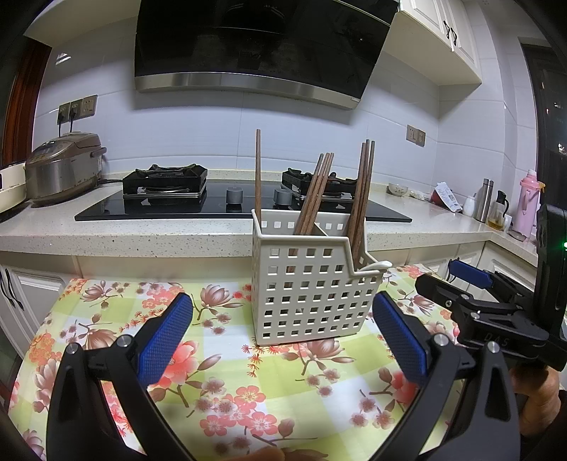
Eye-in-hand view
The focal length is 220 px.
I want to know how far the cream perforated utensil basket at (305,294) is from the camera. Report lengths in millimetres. 217
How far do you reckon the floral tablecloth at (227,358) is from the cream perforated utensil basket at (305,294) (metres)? 0.118
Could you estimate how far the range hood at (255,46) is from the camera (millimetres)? 541
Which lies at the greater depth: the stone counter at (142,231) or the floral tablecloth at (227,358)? stone counter
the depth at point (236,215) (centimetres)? 38.3
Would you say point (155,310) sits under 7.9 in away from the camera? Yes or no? no
